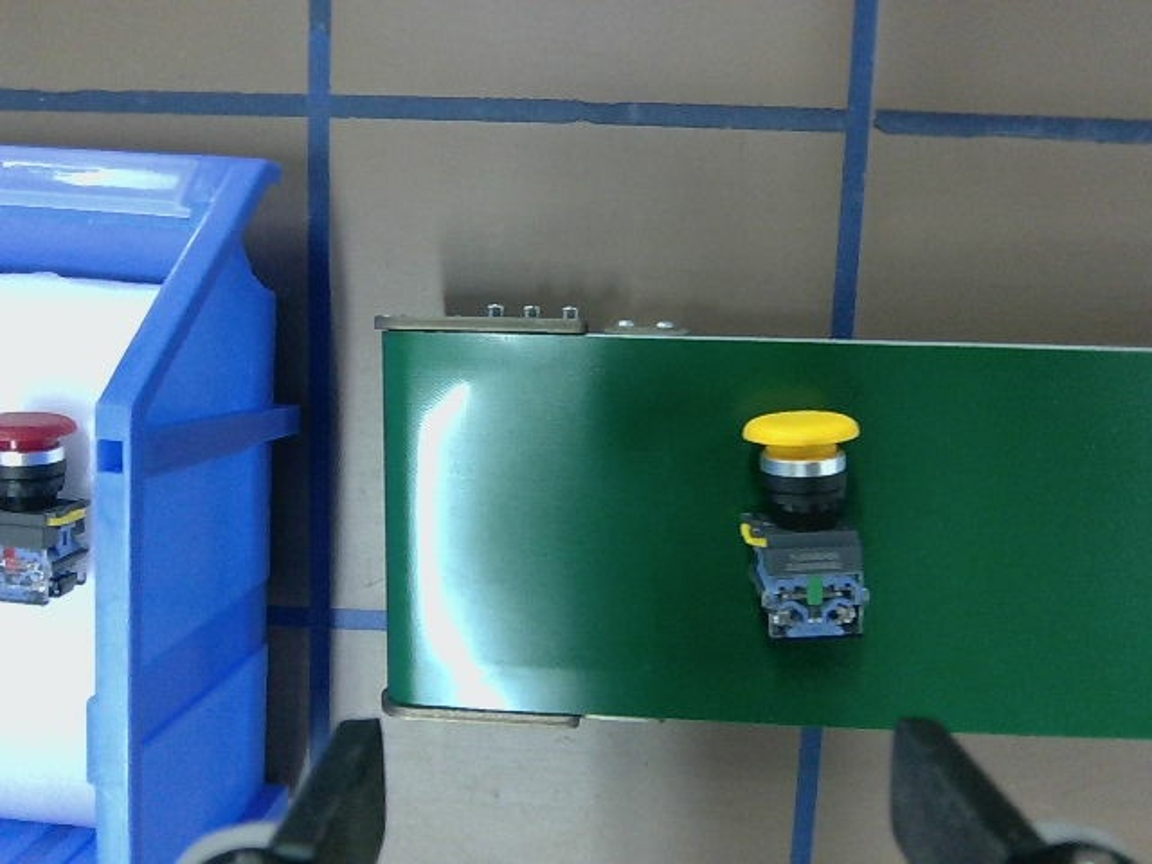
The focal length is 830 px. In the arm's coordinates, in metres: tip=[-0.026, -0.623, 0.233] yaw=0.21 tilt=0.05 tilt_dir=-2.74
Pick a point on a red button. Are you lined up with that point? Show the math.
Red button: at (26, 431)
Where the gripper would land: (632, 538)
Gap right in the image ≈ -0.250 m
Gap up in the image ≈ 0.041 m
Image right, in the arm's axes = (cos(yaw), sin(yaw)) = (cos(0.21), sin(0.21)) = (0.978, 0.208)
Image up, in the arm's axes = (-sin(yaw), cos(yaw)) = (-0.208, 0.978)
Move = gap right · image right + gap up · image up = -0.250 · (0.978, 0.208) + 0.041 · (-0.208, 0.978) = (-0.253, -0.012) m
New position = tip + move = (-0.026, -0.623) + (-0.253, -0.012) = (-0.279, -0.635) m
Length of the move = √((-0.253)² + (-0.012)²) = 0.253 m
Lined up (within 0.02 m)? 0.253 ≥ 0.02, so no
